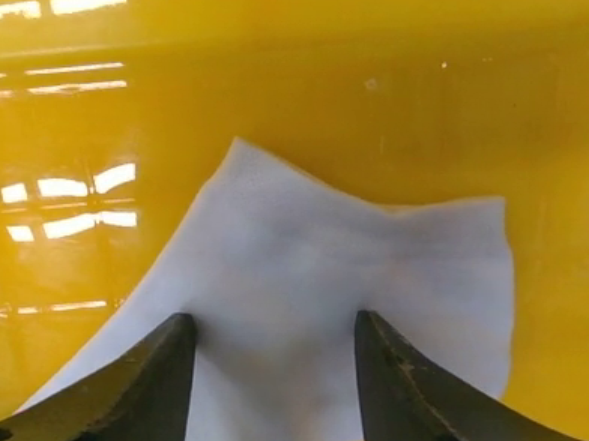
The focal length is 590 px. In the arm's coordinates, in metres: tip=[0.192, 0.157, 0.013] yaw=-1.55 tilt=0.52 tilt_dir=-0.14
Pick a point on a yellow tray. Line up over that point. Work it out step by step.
Yellow tray: pixel (20, 125)
Going straight down, the gripper lands at: (273, 323)
Error right in the picture ≈ -0.056 m
Error up in the picture ≈ 0.050 m
Picture right, in the arm's axes = (cos(yaw), sin(yaw)) = (cos(-1.55), sin(-1.55)) = (0.021, -1.000)
Picture up, in the arm's axes = (-sin(yaw), cos(yaw)) = (1.000, 0.021)
Move = error right × picture right + error up × picture up = -0.056 × (0.021, -1.000) + 0.050 × (1.000, 0.021) = (0.049, 0.057) m
New position = tip + move = (0.192, 0.157) + (0.049, 0.057) = (0.241, 0.214) m
Distance to move = √(0.049² + 0.057²) = 0.075 m
Lined up before the move (within 0.02 m)? 0.075 ≥ 0.02, so no
